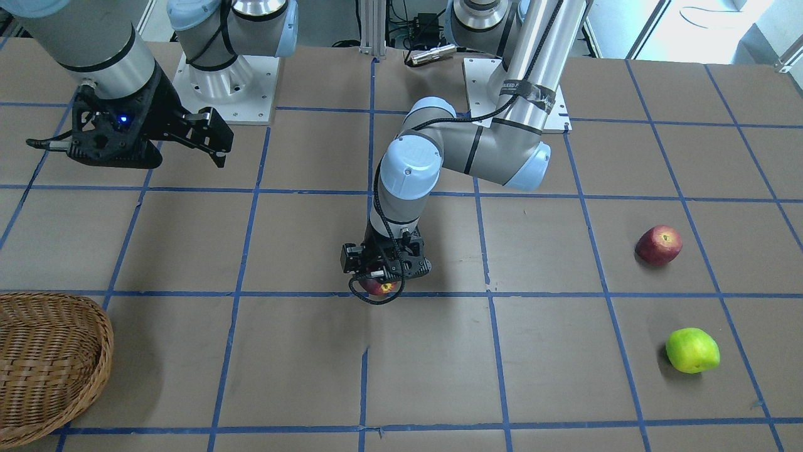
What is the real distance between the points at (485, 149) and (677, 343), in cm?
51.0
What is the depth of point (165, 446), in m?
0.70
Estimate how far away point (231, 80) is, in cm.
103.1
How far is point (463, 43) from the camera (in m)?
1.00
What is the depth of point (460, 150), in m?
0.63
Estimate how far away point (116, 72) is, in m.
0.41
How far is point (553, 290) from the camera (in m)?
0.88
